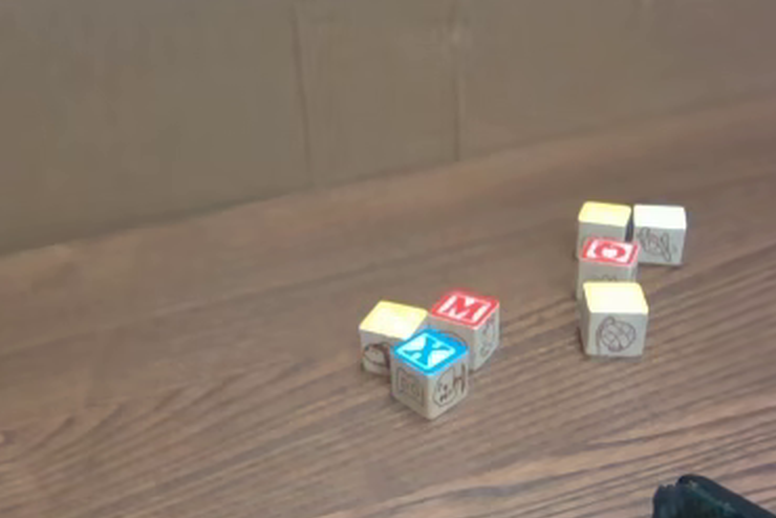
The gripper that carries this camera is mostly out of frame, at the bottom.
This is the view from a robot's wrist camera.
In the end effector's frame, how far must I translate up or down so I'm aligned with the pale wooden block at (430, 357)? 11.9 centimeters down
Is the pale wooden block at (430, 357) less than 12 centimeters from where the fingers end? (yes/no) no
